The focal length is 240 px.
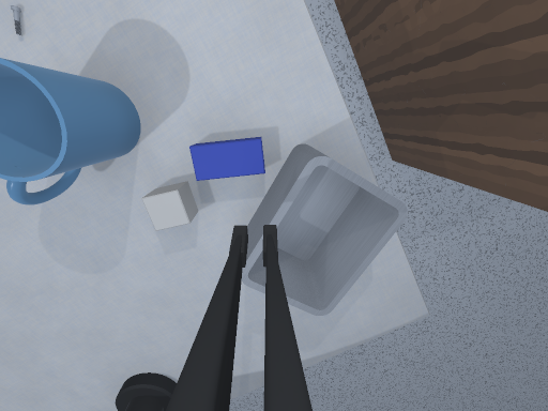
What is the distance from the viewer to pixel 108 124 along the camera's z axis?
194 millimetres

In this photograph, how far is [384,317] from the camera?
1.147ft

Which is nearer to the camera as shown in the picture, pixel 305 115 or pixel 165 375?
pixel 305 115

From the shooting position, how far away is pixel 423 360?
1.28 m

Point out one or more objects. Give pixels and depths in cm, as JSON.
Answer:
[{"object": "bin", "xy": [320, 229], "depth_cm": 29.3}, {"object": "bolt", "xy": [16, 18], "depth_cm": 20.7}, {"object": "cube", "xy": [170, 206], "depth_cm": 23.8}, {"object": "mug", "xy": [37, 134], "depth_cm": 20.7}, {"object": "block", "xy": [228, 158], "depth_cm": 23.3}]

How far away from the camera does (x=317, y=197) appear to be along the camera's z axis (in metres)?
0.28

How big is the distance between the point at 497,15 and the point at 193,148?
453 mm

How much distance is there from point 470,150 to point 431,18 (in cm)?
26.6

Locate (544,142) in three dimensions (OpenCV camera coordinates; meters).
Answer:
(0.404, -0.094, 0.362)

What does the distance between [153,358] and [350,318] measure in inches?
11.51

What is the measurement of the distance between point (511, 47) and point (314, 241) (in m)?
0.39

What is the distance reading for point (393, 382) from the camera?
133.0cm

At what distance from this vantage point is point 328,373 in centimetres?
127.8

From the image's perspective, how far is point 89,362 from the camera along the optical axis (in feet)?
1.15

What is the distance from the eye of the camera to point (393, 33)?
554 millimetres

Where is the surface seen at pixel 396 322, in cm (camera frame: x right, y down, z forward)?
(17.9, 17.1, 35.4)

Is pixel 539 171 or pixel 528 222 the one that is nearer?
pixel 539 171
